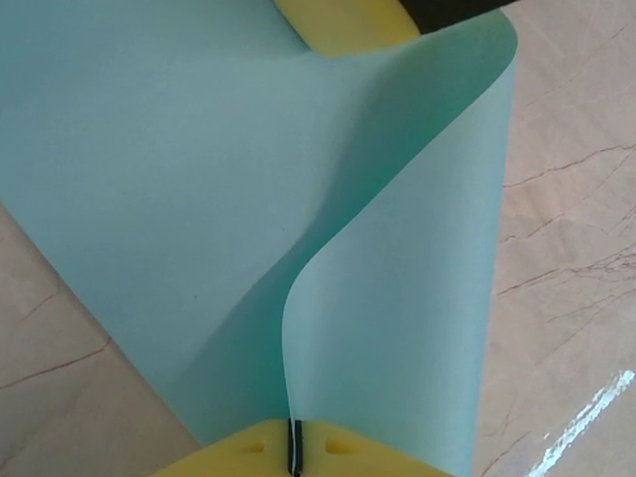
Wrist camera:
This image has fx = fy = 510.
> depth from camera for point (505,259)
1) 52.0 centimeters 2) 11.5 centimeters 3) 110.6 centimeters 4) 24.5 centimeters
2)
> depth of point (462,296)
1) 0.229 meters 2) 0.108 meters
2)
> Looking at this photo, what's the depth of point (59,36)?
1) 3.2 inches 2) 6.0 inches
1)
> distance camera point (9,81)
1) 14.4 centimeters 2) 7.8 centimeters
2)
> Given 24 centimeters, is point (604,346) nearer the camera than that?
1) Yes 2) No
1)
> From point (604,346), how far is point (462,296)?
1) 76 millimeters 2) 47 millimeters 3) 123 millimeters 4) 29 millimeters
2)
